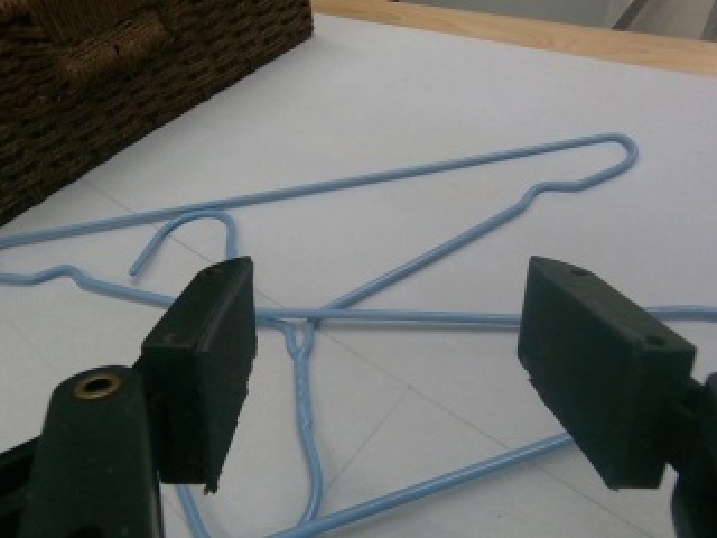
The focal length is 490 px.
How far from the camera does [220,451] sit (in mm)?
77

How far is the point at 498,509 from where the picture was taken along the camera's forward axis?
0.164 meters

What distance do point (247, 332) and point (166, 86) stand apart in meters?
0.334

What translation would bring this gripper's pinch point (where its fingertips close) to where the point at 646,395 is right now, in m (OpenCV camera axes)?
(0.035, 0.012, -0.043)

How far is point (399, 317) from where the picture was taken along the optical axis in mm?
222

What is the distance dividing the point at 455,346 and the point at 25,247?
267 millimetres

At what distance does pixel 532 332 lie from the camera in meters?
0.099

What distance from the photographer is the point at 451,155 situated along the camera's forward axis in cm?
30.3

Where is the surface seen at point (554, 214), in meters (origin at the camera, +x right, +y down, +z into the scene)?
(0.102, -0.029, 0.257)

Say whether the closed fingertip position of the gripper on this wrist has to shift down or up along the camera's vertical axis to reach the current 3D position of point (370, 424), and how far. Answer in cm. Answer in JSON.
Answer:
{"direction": "down", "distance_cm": 5.5}

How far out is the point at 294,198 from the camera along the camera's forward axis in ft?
0.964

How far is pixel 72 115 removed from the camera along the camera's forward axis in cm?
32.3

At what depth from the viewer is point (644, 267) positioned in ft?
0.742

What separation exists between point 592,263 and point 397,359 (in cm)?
10.4

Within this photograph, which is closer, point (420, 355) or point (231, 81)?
point (420, 355)

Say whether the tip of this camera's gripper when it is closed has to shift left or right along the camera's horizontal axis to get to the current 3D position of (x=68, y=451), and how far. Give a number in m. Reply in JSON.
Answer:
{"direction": "left", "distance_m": 0.039}

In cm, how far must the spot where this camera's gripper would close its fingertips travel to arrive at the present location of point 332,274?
13.7

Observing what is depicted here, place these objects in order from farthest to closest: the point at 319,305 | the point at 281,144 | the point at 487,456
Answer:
the point at 281,144, the point at 319,305, the point at 487,456

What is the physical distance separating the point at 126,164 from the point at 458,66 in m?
0.260

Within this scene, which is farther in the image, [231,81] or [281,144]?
[231,81]

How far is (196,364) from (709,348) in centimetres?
20.6

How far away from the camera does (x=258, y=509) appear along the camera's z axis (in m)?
0.174

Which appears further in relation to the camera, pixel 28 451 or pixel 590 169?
pixel 590 169

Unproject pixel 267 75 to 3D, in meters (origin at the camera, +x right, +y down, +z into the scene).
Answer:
(-0.077, -0.165, 0.411)

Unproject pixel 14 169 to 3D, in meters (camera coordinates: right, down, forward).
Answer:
(-0.223, -0.065, 0.307)

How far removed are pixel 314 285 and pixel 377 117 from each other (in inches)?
6.18

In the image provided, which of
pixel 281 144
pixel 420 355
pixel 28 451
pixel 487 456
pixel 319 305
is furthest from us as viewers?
pixel 281 144
